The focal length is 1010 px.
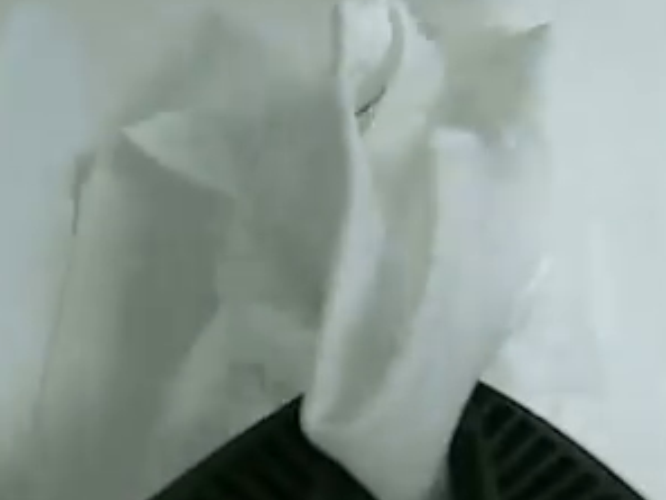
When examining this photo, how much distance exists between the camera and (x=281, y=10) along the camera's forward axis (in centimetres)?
19.0

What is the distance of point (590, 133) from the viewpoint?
187 millimetres

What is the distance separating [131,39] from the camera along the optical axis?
0.627ft

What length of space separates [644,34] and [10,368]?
0.126 metres

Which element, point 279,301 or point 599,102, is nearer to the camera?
point 279,301

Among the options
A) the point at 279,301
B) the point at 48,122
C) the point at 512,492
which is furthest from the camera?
the point at 48,122

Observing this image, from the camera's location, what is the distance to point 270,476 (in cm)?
11.3

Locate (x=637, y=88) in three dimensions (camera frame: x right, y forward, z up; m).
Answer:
(0.057, 0.185, 0.031)

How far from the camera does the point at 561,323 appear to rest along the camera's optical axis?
0.624 ft

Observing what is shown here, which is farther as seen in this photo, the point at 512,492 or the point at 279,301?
the point at 279,301

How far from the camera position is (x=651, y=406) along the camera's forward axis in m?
0.191

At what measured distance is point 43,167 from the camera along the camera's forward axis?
182 mm

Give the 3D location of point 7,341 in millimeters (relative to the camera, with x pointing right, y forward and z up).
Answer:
(-53, 176, -15)

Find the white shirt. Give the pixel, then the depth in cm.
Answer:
(176, 258), 17.2 cm

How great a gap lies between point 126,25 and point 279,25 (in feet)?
0.093

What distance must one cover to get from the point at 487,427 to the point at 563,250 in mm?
72

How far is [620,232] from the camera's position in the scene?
0.189 meters
